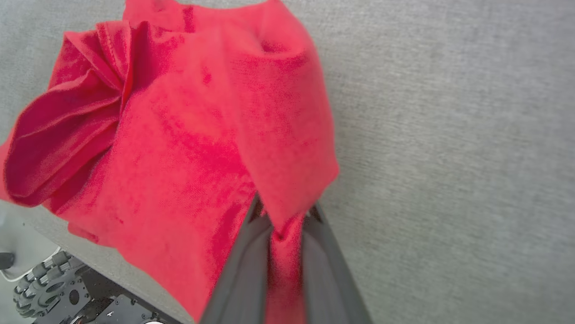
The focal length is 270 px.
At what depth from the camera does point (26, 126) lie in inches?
6.04

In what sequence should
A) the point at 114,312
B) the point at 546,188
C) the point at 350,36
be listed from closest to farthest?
the point at 546,188 → the point at 350,36 → the point at 114,312

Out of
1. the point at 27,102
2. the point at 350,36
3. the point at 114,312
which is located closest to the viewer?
the point at 350,36

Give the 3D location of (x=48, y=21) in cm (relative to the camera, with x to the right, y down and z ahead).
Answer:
(-22.1, -13.0, 23.8)

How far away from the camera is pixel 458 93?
0.137m

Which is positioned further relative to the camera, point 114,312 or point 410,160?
point 114,312

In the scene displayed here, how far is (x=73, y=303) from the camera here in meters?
0.429

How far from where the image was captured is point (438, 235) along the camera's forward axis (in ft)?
0.442

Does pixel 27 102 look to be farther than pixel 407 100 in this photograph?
Yes

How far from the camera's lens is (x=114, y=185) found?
6.56 inches

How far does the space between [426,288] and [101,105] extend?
0.216m

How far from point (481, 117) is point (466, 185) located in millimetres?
34

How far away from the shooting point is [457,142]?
0.135 meters

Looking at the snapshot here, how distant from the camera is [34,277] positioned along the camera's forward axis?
426 mm

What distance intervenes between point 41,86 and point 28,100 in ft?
0.075

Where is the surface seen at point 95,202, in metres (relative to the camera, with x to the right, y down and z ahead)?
(-0.125, 0.027, 0.173)

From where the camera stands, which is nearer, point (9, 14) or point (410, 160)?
point (410, 160)

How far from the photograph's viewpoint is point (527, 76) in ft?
0.428

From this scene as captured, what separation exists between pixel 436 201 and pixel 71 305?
0.567 m

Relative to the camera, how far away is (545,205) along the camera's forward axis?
4.86 inches

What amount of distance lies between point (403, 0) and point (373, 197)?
11.0cm

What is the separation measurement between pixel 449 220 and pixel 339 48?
0.109 m

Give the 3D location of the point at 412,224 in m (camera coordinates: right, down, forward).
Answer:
(0.064, 0.032, 0.138)
